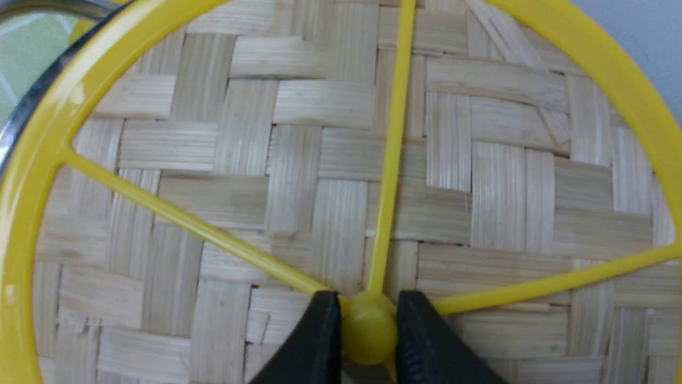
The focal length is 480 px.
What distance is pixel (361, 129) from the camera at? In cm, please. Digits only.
11.8
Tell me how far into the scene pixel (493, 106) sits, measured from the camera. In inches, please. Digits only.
4.6
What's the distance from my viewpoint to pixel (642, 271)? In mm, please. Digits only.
117
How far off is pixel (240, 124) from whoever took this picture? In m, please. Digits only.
0.119
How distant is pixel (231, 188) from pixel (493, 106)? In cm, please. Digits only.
6.7
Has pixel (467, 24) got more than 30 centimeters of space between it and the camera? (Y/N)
N
